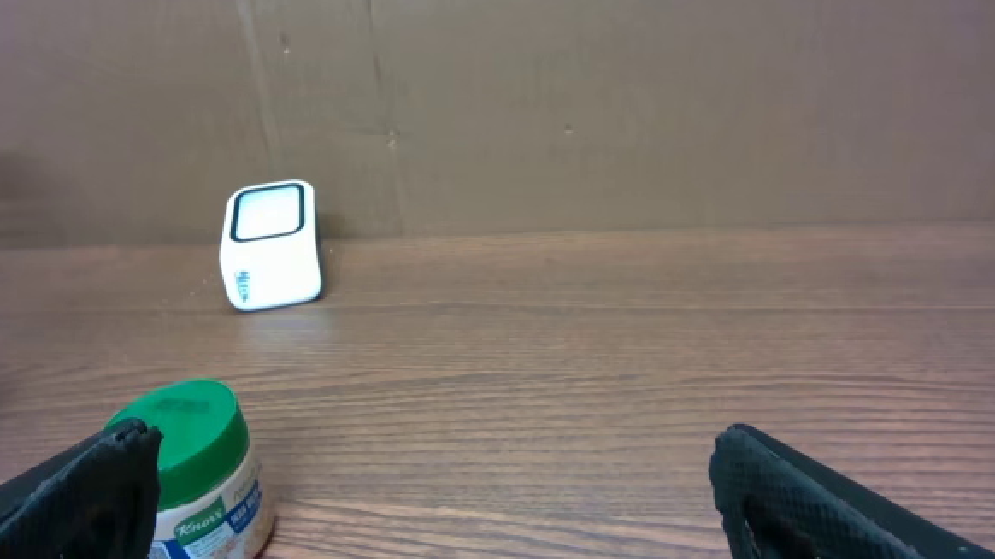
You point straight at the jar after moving 4.4 in to the left and 5.9 in down.
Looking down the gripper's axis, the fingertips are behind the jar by 4.3 in.
